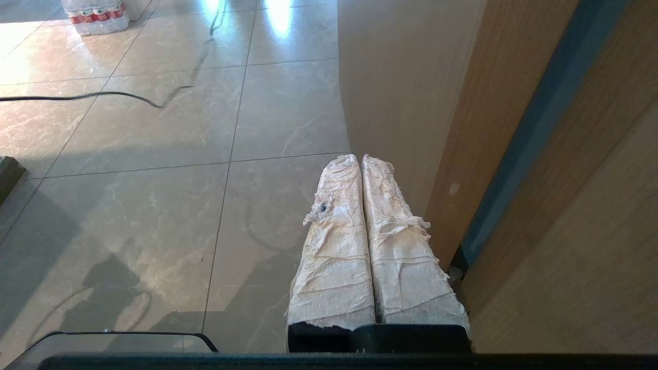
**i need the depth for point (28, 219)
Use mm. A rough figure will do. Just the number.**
958

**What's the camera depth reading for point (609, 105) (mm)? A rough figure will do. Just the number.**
195

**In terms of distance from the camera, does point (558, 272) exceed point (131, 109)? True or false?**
false

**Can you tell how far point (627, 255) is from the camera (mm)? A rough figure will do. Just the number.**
181

